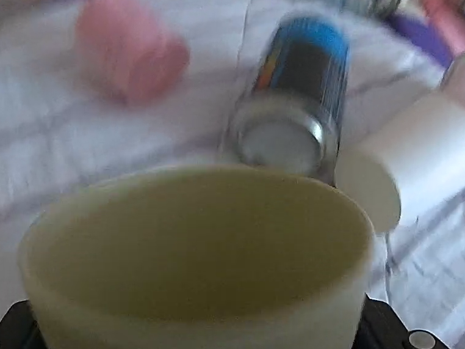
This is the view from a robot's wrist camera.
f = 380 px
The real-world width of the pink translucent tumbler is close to 56 millimeters.
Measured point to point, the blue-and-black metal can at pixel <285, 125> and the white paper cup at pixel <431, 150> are 86 millimeters apart.
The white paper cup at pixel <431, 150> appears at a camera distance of 181 millimeters.
